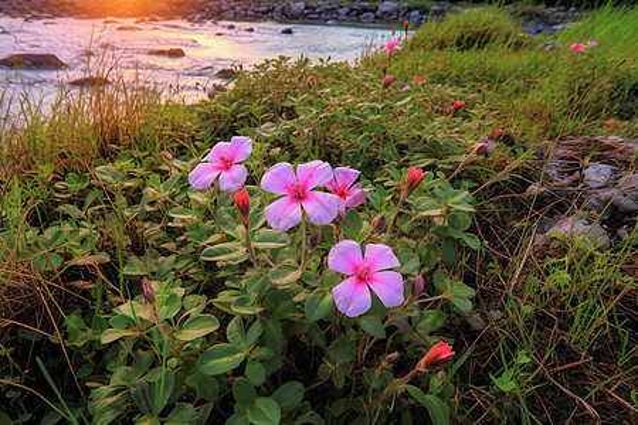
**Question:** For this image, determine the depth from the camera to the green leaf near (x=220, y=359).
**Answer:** 22.9 cm.

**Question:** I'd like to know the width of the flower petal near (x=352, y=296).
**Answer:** 1.9 cm.

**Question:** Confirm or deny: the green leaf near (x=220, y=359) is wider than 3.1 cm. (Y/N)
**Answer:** N.

